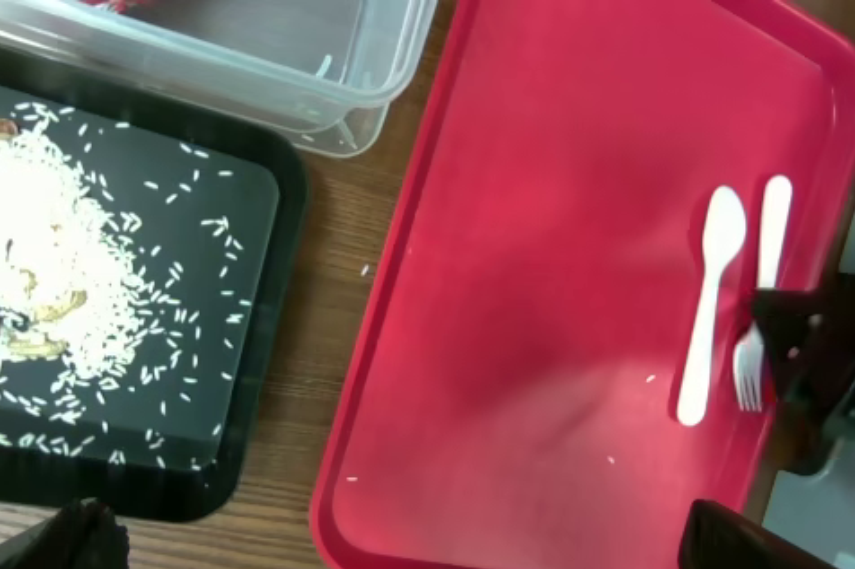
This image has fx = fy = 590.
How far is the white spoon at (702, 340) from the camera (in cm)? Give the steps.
Actual span ≈ 15.5 cm
Endpoints: (686, 423), (732, 191)
Span in the image = √((732 - 686)² + (423 - 191)²) = 237 px
Depth = focal length · actual span / span in the image = 590 · 15.5 / 237 = 38.6 cm
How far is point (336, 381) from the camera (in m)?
0.324
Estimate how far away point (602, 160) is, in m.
0.352
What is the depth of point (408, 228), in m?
0.322
